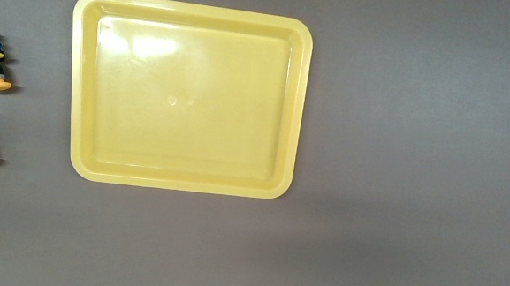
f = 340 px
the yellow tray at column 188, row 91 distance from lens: 51.7 centimeters
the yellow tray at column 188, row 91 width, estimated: 33.5 centimeters
